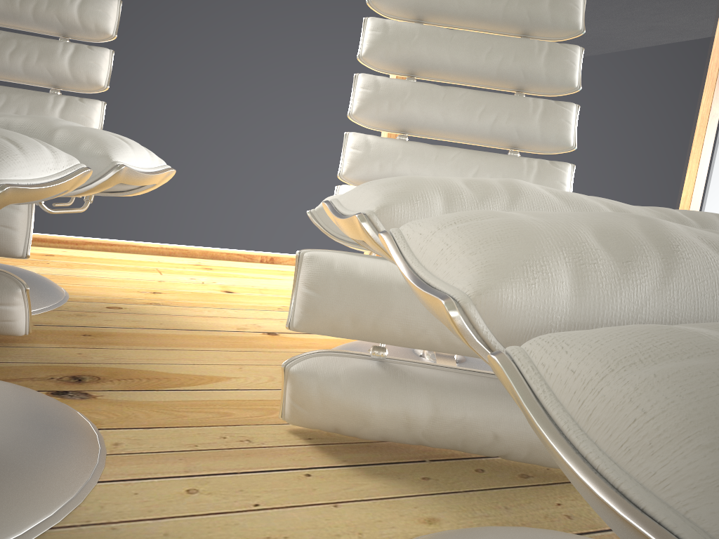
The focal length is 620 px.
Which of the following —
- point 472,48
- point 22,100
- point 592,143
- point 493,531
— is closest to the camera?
point 493,531

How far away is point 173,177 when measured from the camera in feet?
7.83

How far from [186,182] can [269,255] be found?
0.44 m

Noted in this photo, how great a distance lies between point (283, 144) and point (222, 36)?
0.47 meters

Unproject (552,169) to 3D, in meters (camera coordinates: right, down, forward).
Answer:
(0.46, -0.19, 1.48)

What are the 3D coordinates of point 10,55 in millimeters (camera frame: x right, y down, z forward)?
(-934, -525, 1668)

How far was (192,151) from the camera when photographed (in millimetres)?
2398

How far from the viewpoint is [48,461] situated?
74cm

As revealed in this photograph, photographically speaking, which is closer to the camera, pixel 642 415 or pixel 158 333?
pixel 642 415

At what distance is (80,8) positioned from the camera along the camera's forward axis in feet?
5.71

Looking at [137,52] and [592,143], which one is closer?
[137,52]

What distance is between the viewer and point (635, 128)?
322 cm

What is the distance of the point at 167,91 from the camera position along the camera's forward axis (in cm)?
233

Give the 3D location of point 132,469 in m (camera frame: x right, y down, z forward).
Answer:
(-0.30, 0.29, 0.82)

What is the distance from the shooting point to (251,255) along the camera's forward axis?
2536mm

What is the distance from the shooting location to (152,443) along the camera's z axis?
0.90 m

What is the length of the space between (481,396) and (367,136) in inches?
30.4

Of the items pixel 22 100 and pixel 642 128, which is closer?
pixel 22 100

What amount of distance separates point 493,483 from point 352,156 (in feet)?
2.72

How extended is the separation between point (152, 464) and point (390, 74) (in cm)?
113

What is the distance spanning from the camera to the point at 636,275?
322mm

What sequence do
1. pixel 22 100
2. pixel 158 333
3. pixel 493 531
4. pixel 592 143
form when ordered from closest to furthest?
pixel 493 531 < pixel 158 333 < pixel 22 100 < pixel 592 143

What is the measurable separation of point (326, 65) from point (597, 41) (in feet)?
4.63
